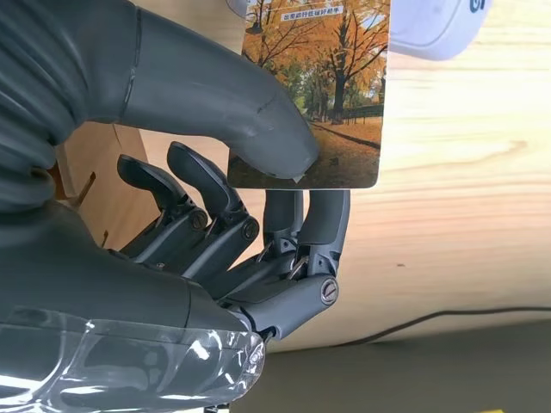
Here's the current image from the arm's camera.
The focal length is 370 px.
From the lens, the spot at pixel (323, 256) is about 0.133 metres away.
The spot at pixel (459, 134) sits 0.248 metres from the camera.
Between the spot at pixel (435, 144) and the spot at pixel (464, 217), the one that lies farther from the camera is the spot at pixel (464, 217).
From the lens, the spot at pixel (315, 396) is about 0.313 metres away.
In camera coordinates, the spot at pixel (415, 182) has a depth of 0.269 metres.
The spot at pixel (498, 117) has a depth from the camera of 0.242 metres.
